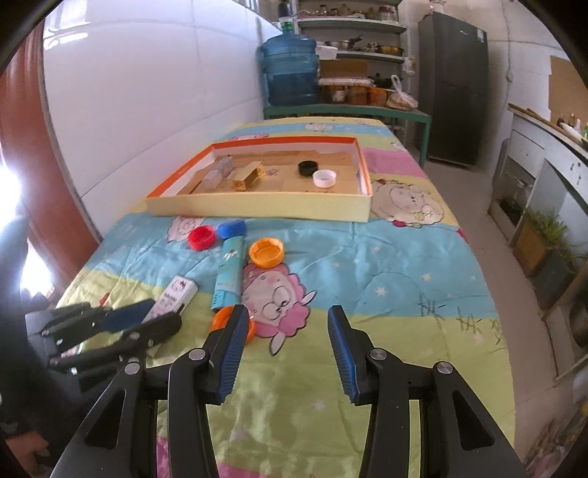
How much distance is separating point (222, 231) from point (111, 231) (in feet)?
0.764

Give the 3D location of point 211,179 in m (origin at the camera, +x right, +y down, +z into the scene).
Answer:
(-0.117, -0.109, 0.314)

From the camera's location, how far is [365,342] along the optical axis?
8.6 centimetres

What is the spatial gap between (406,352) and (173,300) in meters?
0.186

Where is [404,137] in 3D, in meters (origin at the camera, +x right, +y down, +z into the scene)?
(1.111, -1.104, 1.783)

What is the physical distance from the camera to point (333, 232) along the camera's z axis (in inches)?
9.08

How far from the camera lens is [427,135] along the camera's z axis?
0.845m

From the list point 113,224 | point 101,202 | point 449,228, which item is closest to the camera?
point 449,228

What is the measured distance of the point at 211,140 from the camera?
572mm

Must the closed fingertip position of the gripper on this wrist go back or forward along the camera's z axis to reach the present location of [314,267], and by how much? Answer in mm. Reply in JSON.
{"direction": "forward", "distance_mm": 69}

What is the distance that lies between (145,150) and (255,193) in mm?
302

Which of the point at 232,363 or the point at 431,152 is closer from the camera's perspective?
the point at 232,363

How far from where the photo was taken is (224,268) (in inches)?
7.64

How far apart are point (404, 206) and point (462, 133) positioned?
2.051m

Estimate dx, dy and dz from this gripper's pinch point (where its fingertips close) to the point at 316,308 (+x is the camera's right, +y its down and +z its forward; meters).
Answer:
(0.019, 0.007, 0.039)

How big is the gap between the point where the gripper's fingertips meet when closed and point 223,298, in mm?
66

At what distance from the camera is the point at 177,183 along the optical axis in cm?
33.9

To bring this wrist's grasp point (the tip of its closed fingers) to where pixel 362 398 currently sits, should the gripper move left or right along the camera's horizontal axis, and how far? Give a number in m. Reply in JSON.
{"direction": "right", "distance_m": 0.023}

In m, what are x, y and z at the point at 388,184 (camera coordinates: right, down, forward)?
(0.145, -0.098, 0.300)

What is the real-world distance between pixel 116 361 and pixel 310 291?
15.1 centimetres

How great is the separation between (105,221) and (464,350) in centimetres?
48.5

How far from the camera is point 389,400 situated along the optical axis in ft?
0.173

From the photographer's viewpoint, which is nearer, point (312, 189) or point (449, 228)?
point (449, 228)

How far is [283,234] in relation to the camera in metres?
0.235

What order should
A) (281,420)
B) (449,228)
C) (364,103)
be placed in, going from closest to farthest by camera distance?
(281,420) → (449,228) → (364,103)

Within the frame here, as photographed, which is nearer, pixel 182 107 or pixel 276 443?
pixel 276 443

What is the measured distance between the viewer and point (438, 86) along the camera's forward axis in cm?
117.5
